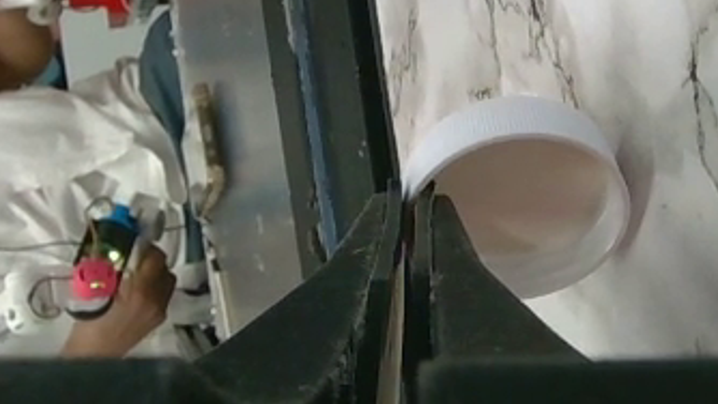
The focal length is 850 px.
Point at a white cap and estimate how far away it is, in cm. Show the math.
Pixel: (525, 164)
Edge pixels: (453, 114), (606, 256)
Size in pixels = √((606 − 453)² + (256 − 114)²) = 209 px
Real size ≈ 3.9 cm
Depth = focal length × real size / size in pixels = 850 × 3.9 / 209 = 15.9 cm
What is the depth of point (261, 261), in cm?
52.5
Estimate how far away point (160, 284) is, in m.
1.04
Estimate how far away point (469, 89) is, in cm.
20.9
